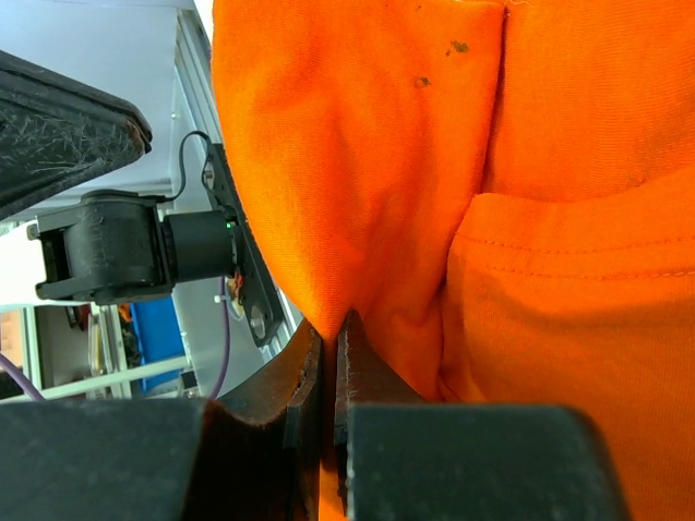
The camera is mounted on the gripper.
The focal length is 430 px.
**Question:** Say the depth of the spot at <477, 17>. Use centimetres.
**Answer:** 12.0

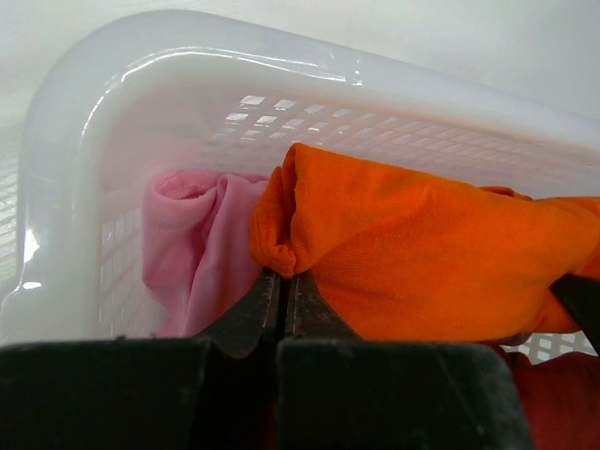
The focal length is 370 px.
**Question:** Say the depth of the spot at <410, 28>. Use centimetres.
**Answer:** 23.9

